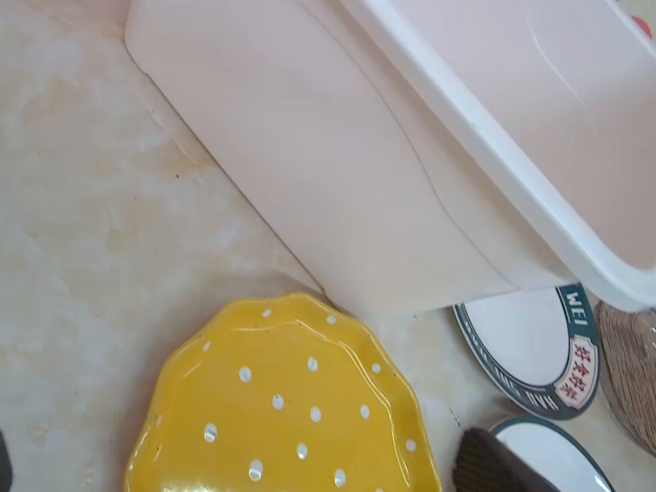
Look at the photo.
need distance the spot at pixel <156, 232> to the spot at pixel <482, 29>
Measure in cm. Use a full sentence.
The spot at pixel <482, 29> lies at a distance from the spot at pixel <156, 232> of about 28.0 cm.
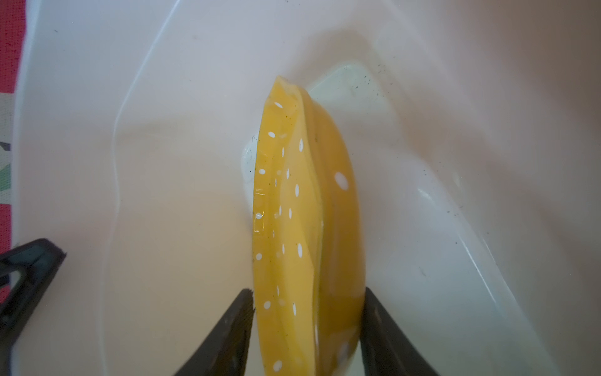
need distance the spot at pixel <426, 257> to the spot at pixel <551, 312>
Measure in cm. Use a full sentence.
The spot at pixel <551, 312> lies at a distance from the spot at pixel <426, 257> of about 7.1 cm.
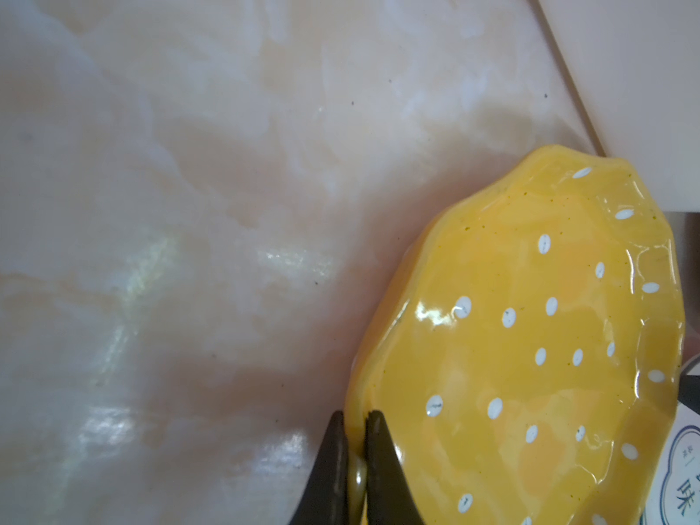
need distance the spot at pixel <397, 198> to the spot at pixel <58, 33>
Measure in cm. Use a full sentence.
The spot at pixel <58, 33> lies at a distance from the spot at pixel <397, 198> of about 9.6 cm.
